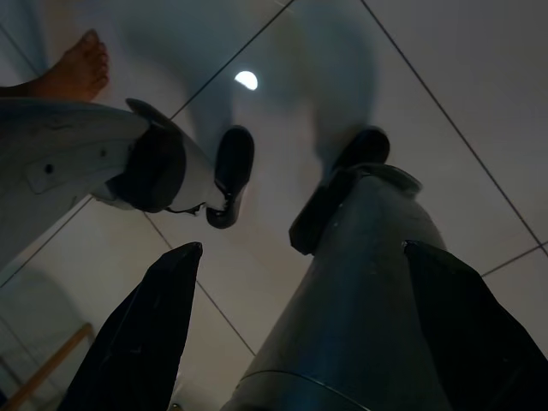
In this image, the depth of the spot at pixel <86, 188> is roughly 25.3 centimetres.
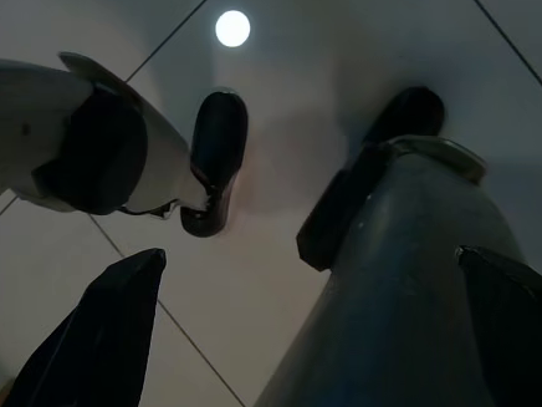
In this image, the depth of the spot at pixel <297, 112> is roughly 63.7 centimetres.
